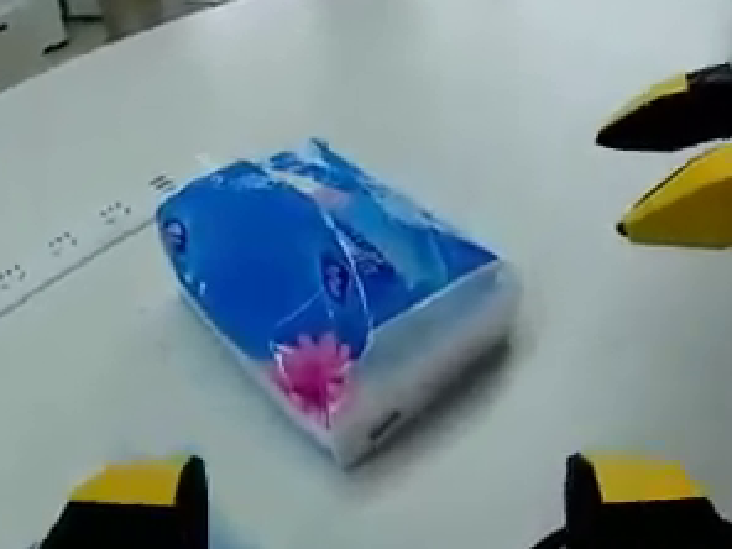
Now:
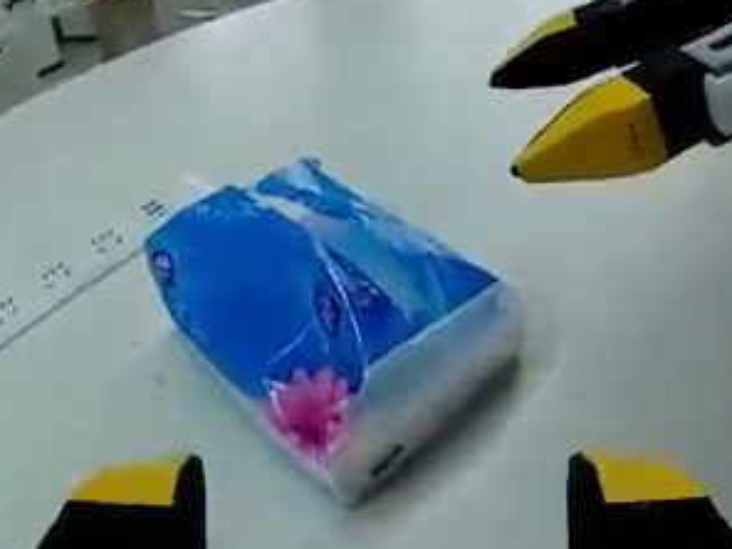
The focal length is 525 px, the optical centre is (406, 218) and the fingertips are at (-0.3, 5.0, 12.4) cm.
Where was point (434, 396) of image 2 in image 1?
[432, 365]
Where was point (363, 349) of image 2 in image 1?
[368, 315]
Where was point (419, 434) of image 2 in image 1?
[416, 400]
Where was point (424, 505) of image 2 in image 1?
[418, 468]
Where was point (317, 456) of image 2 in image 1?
[318, 417]
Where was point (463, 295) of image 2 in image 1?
[464, 267]
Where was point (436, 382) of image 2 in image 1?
[435, 350]
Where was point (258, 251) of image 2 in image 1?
[268, 221]
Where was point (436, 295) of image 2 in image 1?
[438, 266]
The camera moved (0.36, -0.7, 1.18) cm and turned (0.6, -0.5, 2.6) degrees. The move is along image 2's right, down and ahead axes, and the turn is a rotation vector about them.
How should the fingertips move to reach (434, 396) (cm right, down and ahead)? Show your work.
In image 1: (432, 365)
Lens distortion: too large to triangulate
Depth: about 17.2 cm
Right of the camera: about 0.9 cm
Down from the camera: about 6.1 cm
From the fingertips = (right, down, depth) - fingertips = (0.9, 6.1, 17.2) - (-0.3, 5.0, 12.4) = (1.2, 1.1, 4.8) cm
Between the fingers? no
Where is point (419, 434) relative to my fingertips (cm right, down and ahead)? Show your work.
In image 1: (416, 400)
Lens distortion: too large to triangulate
Depth: about 17.4 cm
Right of the camera: about 0.4 cm
Down from the camera: about 7.6 cm
From the fingertips = (right, down, depth) - fingertips = (0.4, 7.6, 17.4) - (-0.3, 5.0, 12.4) = (0.7, 2.6, 5.0) cm
Between the fingers? no
